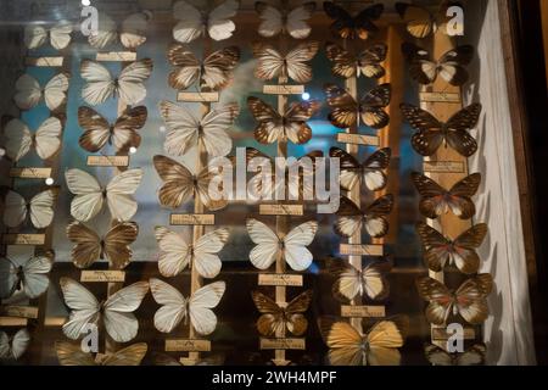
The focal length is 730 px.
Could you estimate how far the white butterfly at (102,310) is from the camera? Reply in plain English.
The white butterfly at (102,310) is at a depth of 53.1 cm.
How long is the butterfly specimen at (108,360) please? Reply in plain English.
Based on the photo, the length of the butterfly specimen at (108,360) is estimated at 6.2 cm.
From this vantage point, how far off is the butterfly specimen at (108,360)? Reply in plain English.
The butterfly specimen at (108,360) is at a depth of 51.7 cm.
